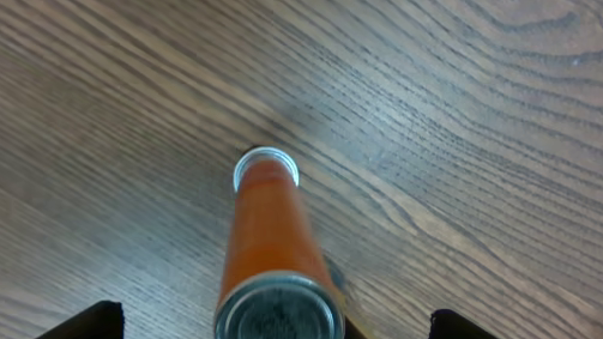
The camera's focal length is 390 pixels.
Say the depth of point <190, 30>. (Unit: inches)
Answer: 7.5
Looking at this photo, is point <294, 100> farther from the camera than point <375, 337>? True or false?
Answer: False
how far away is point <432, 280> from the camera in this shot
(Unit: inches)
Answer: 9.2
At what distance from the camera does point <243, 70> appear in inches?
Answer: 7.8
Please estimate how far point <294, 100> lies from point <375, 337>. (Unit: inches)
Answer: 6.0
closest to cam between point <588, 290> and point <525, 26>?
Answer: point <525, 26>
